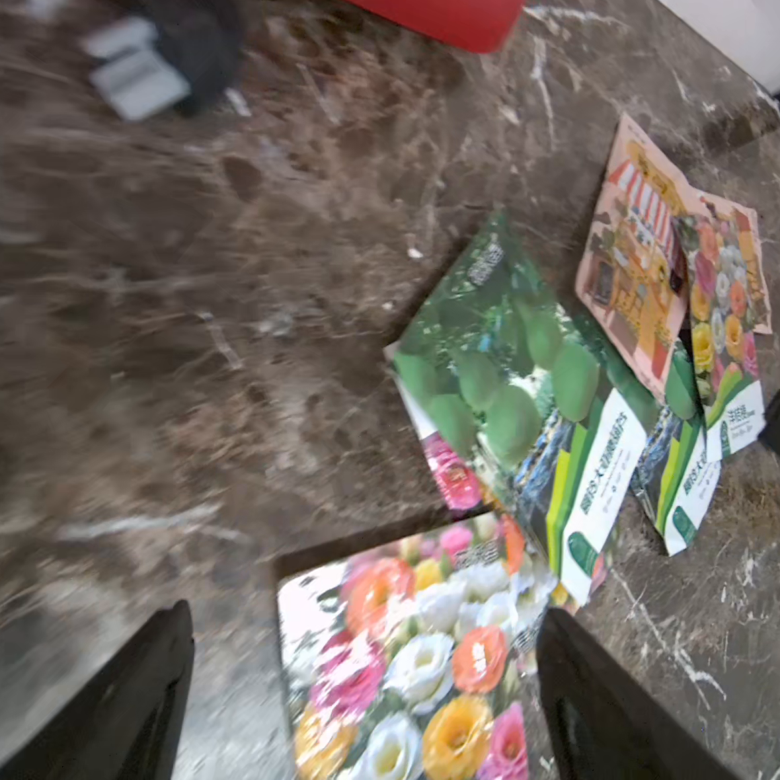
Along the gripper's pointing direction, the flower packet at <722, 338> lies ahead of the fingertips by 267 millimetres.
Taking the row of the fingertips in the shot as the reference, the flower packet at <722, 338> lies above it.
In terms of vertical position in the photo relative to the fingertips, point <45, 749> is further down.
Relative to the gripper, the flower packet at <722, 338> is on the right.
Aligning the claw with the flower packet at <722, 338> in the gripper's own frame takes 290 millimetres to the right and 42 millimetres down.
